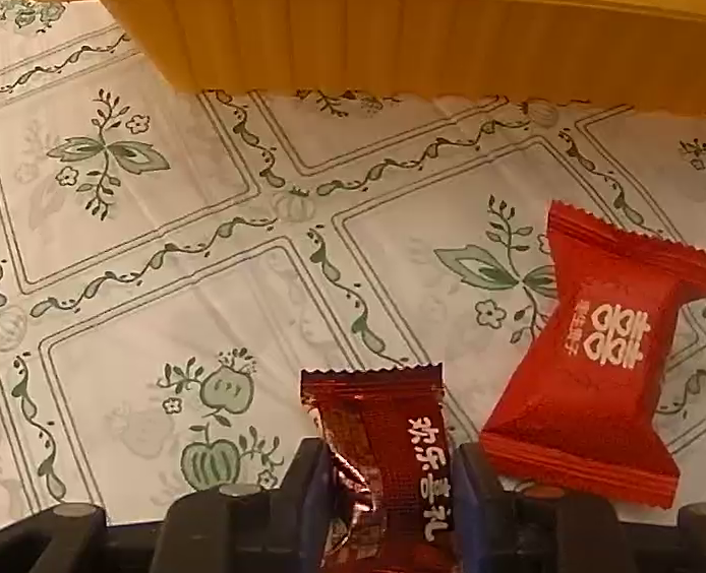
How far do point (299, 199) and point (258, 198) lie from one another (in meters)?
0.01

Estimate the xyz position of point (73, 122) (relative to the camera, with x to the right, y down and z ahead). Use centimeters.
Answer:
(-9.2, -5.3, 23.3)

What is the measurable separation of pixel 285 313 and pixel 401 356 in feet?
0.10

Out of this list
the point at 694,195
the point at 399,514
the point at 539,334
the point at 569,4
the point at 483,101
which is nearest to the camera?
the point at 399,514

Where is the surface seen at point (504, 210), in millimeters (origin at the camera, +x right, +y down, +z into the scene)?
(43, -22, 212)

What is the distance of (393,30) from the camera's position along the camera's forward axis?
0.660 ft

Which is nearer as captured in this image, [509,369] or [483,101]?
[509,369]

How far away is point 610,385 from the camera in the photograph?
0.521 feet

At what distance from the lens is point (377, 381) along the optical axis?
162 millimetres

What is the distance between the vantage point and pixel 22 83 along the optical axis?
0.24m

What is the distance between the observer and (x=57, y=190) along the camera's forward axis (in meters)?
0.22

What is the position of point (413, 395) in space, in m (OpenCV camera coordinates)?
(0.013, 0.023, 0.159)

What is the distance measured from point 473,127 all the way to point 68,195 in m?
0.13

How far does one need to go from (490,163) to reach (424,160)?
0.02 m

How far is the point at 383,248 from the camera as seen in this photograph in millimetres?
206

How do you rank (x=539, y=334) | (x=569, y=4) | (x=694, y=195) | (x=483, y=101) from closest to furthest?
(x=569, y=4) < (x=539, y=334) < (x=694, y=195) < (x=483, y=101)

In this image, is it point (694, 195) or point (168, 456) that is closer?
point (168, 456)

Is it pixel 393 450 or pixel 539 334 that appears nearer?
pixel 393 450

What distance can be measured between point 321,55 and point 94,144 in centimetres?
7.7

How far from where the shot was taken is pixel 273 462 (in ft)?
0.57

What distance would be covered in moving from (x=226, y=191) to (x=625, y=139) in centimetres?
12.6

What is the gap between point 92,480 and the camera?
0.17 metres

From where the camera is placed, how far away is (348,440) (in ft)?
0.50
